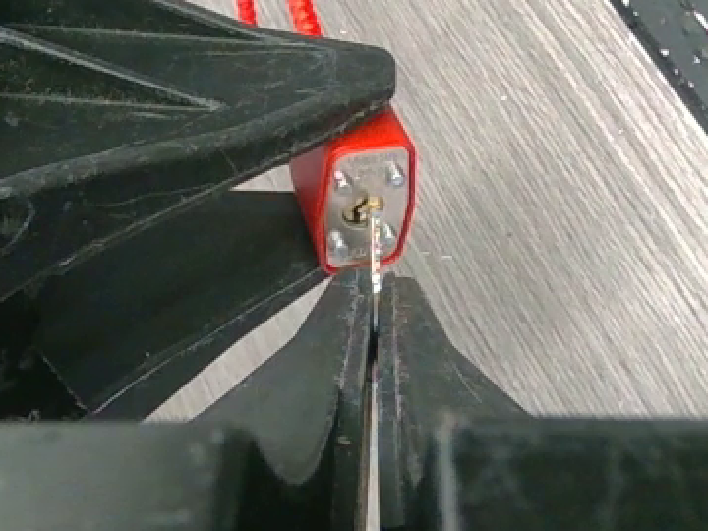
the surface at (354, 144) distance from lens	15.3cm
the surface at (280, 398) distance from lens	9.1cm
the surface at (482, 30) distance from lens	36.4cm
the surface at (162, 168) distance from lens	13.1cm
